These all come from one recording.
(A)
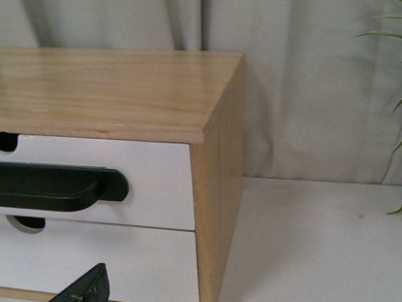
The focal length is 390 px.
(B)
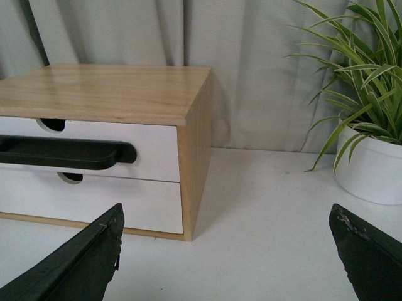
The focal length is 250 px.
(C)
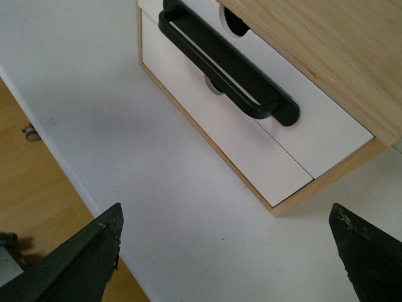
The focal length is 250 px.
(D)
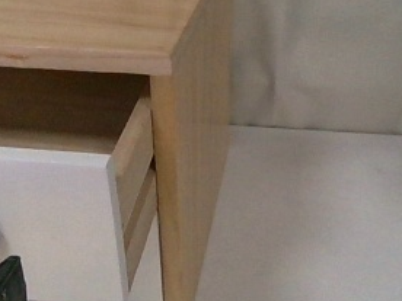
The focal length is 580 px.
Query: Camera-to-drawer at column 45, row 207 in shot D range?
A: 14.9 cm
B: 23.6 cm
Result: B
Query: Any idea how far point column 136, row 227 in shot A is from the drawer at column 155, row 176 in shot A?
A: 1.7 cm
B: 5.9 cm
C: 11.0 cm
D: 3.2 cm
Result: B
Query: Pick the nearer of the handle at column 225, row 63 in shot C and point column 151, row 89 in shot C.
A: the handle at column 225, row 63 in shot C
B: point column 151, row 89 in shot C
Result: A
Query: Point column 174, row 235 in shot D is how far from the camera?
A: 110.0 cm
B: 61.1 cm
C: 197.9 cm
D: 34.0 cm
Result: D
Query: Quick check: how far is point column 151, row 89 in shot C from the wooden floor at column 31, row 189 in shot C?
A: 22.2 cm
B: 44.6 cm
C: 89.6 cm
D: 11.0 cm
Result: C
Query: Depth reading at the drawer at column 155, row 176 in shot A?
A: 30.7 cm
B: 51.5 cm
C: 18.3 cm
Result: A
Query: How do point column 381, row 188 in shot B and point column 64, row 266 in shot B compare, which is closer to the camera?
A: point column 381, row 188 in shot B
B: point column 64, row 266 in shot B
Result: B
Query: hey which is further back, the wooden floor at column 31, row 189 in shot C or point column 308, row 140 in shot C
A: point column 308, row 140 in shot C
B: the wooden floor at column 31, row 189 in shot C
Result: B
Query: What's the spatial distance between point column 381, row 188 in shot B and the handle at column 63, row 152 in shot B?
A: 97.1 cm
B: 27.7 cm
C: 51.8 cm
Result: C
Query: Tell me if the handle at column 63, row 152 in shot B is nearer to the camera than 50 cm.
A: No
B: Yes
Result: B
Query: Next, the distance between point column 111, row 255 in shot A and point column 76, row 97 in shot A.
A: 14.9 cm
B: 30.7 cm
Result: A
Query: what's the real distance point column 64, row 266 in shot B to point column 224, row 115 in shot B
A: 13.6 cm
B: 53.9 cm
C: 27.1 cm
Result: B
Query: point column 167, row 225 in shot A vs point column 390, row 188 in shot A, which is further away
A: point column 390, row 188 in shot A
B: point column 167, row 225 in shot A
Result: A
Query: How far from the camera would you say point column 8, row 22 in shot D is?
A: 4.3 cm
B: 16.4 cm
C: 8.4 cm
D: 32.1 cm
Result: D
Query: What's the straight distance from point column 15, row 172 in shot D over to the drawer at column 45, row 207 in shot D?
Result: 1.9 cm
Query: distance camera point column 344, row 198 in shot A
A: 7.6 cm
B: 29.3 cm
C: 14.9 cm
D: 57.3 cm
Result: D
